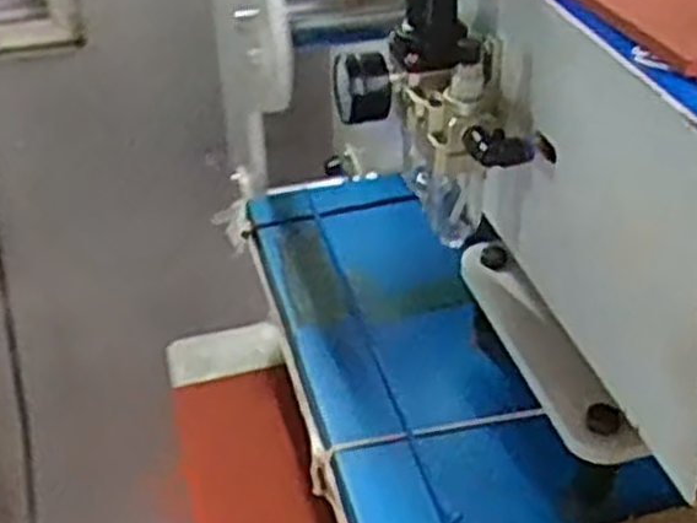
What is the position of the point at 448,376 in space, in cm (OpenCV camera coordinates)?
(6.5, 7.5, 62.6)

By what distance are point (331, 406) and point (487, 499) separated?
127 millimetres

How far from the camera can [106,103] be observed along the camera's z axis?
1157 millimetres

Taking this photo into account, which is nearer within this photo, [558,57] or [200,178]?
[558,57]

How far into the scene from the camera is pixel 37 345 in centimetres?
138.7

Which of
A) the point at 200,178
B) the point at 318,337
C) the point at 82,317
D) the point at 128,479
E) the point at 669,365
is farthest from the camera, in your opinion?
the point at 128,479

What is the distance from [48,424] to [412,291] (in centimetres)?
94.9

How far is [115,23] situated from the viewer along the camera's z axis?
1.07 meters

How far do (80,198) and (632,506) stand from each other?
92.5 centimetres

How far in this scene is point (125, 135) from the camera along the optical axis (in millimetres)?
1192

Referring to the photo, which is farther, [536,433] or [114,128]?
[114,128]

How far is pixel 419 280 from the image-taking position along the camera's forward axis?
702 mm

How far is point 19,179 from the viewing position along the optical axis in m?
1.24

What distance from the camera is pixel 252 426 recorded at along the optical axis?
30.15 inches

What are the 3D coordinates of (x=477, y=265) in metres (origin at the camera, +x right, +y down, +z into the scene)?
(0.083, 0.003, 0.611)

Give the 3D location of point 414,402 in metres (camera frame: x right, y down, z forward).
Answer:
(0.042, 0.090, 0.613)

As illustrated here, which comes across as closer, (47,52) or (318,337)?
(318,337)

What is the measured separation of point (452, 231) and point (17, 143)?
807 millimetres

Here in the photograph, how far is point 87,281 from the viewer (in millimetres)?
1338

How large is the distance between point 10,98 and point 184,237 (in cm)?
28.5

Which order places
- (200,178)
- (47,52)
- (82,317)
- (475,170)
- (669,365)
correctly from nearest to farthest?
(669,365) < (475,170) < (47,52) < (200,178) < (82,317)

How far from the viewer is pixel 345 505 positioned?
1.798 feet

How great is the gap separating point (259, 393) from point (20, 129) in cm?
57.7
